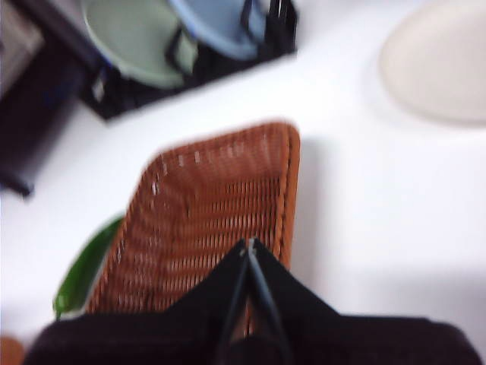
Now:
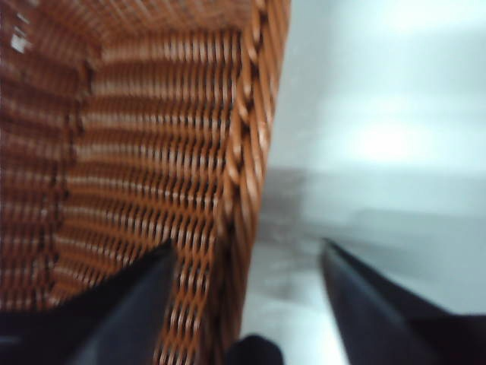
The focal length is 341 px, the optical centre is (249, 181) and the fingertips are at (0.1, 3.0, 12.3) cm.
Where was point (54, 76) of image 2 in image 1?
[168, 206]
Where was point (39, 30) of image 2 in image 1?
[164, 185]
